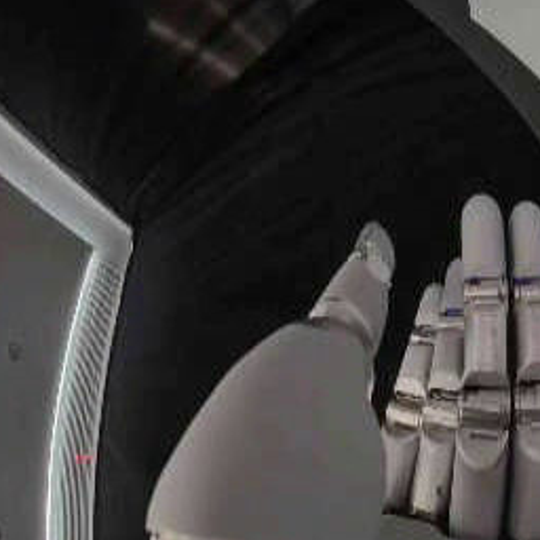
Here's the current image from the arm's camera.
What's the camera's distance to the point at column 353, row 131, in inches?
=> 35.4 inches or so.
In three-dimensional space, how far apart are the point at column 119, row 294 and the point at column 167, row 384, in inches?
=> Looks like 36.9 inches.
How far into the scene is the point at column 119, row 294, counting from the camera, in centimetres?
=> Maybe 185.1 centimetres.
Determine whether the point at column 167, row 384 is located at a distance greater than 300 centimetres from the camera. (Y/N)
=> N
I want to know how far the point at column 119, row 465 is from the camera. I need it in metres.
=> Its depth is about 1.307 metres.
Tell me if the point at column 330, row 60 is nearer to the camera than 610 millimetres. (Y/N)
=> N
